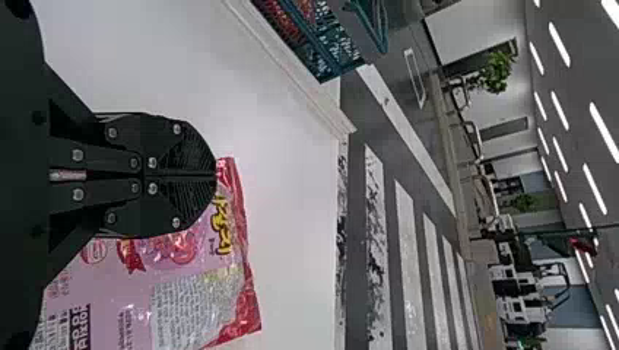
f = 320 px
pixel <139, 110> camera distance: 30 cm
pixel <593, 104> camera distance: 577 cm
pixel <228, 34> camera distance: 45 cm
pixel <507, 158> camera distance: 1183 cm
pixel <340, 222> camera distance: 218 cm
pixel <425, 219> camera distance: 412 cm
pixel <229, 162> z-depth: 32 cm
